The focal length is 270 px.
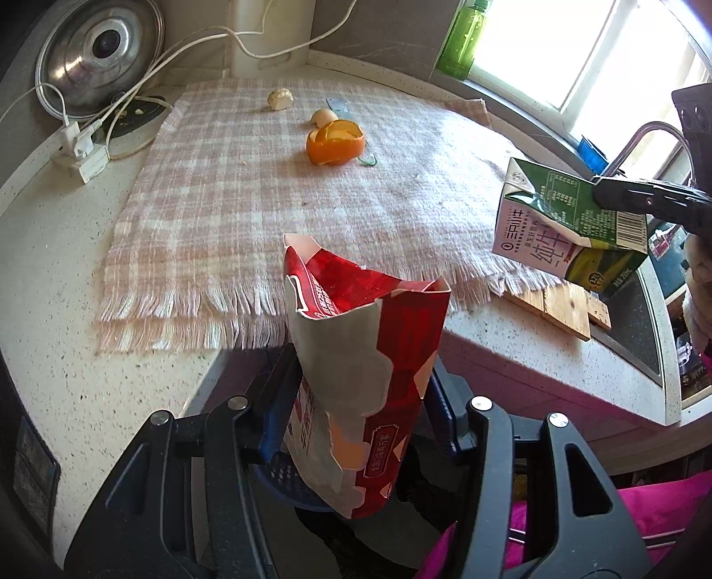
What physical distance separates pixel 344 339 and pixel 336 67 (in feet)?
2.42

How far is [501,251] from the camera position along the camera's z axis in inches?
6.83

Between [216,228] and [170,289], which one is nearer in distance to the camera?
[170,289]

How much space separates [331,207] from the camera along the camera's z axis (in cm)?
25.5

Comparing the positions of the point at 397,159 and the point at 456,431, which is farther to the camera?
the point at 397,159

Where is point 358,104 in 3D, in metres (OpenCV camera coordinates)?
(0.002, -0.315, 0.416)

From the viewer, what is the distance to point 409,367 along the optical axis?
7.5cm

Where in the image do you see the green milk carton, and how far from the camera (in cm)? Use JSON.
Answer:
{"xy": [565, 227], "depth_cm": 12.0}

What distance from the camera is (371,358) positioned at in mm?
72

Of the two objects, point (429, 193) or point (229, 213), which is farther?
point (429, 193)

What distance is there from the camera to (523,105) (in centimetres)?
53.6

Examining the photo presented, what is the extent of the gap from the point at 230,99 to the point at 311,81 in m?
0.17

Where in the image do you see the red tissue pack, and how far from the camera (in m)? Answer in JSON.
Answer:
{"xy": [361, 379], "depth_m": 0.075}

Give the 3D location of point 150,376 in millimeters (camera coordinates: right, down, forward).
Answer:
(-148, 67, 146)

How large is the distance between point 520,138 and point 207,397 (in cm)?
76.3

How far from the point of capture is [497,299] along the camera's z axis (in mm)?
253

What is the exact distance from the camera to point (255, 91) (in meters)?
0.38

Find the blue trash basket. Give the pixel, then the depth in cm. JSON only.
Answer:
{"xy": [285, 483], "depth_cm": 35.4}

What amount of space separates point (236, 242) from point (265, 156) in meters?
0.13

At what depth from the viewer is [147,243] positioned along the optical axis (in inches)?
7.26
